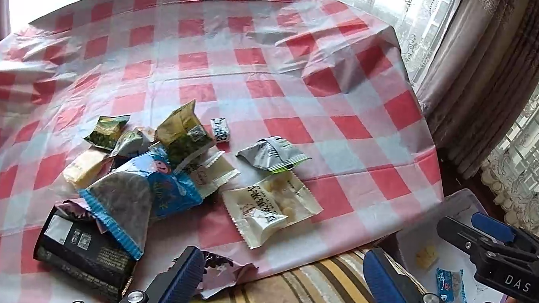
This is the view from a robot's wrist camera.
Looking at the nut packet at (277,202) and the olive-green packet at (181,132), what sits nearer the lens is the olive-green packet.
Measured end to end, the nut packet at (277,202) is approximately 8.0cm.
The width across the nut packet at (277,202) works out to 4.9cm.
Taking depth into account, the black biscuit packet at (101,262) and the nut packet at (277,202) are 17.5cm apart.
